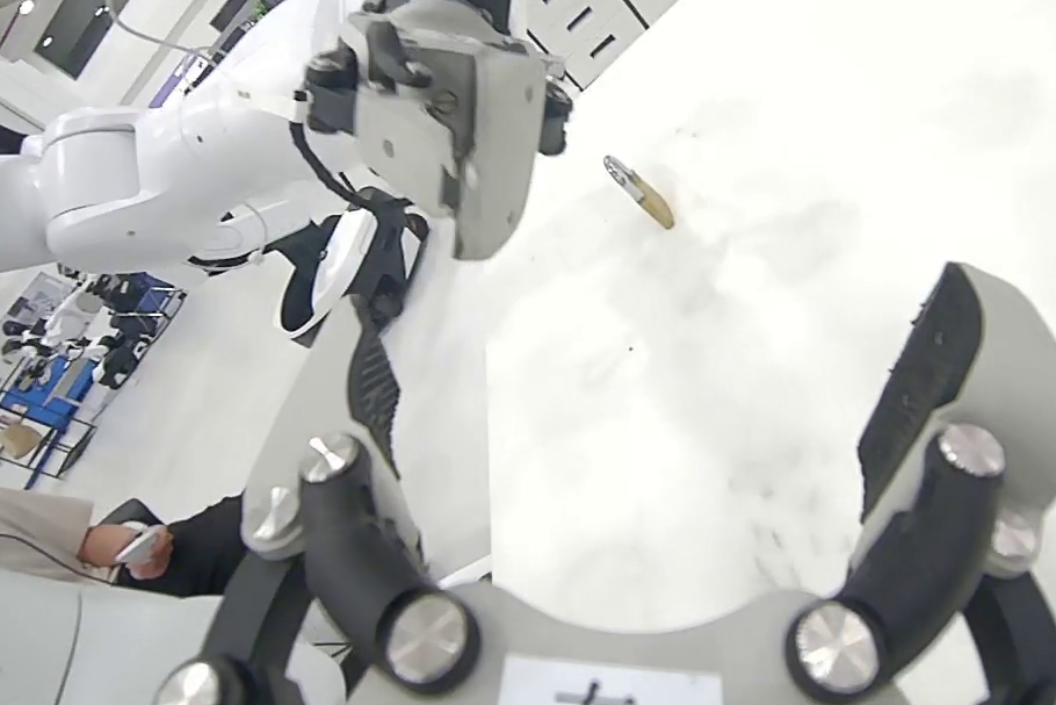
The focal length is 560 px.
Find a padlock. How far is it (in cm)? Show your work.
Position in the image: (638, 188)
Opposite edges: (605, 155), (674, 224)
Apparent size = sqrt((674 - 605)^2 + (224 - 155)^2) = 98 px
Physical size ≈ 7.2 cm
Distance from the camera = focal length * physical size / apparent size = 560 * 7.2 / 98 = 41.1 cm
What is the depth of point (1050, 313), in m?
0.212
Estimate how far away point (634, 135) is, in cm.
50.7
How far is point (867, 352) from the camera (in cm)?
25.4
